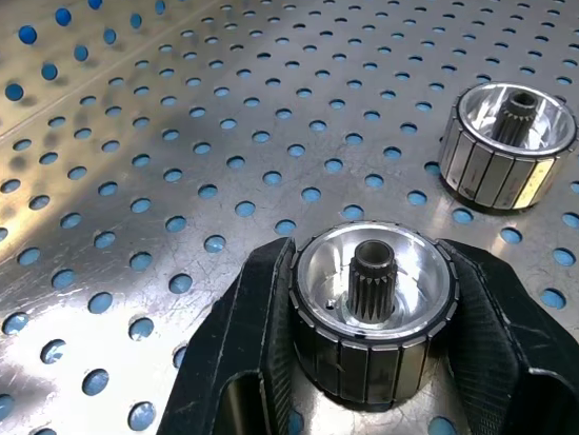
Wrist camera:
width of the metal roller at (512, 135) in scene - 1.3 in.
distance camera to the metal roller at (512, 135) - 4.6 in.
